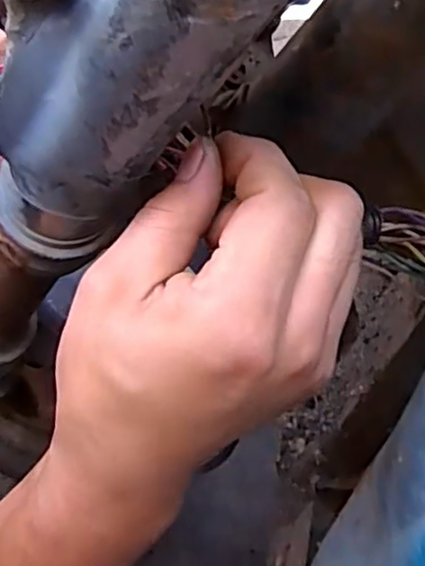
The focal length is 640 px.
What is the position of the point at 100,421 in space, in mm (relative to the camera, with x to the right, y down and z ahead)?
(-37, 45, 211)

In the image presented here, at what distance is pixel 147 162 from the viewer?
0.214 m

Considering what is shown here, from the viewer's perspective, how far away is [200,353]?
187mm

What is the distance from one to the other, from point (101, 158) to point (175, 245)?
38 millimetres

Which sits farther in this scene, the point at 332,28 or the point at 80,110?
the point at 332,28

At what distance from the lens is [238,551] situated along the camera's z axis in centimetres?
84.4

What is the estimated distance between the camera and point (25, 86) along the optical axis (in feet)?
0.642

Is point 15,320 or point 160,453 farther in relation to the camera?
point 15,320

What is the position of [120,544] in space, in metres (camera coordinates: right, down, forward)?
(-0.035, 0.095, 0.243)

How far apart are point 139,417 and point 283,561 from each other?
1.361 feet

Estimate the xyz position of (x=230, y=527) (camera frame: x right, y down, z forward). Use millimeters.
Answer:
(19, 308, 852)

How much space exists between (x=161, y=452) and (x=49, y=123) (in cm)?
11.2

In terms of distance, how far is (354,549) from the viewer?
1.226 ft

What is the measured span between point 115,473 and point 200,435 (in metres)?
0.032

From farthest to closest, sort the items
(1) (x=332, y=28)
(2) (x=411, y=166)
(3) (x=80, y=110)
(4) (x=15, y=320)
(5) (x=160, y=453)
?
1. (4) (x=15, y=320)
2. (2) (x=411, y=166)
3. (1) (x=332, y=28)
4. (5) (x=160, y=453)
5. (3) (x=80, y=110)

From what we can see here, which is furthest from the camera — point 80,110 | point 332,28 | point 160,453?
point 332,28

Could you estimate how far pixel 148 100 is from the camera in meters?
0.181

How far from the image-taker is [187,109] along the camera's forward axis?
0.190 metres

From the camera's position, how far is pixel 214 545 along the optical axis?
84.4 cm

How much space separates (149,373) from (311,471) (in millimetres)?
424

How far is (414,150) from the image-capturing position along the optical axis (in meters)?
0.287

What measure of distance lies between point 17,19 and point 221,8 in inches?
2.64
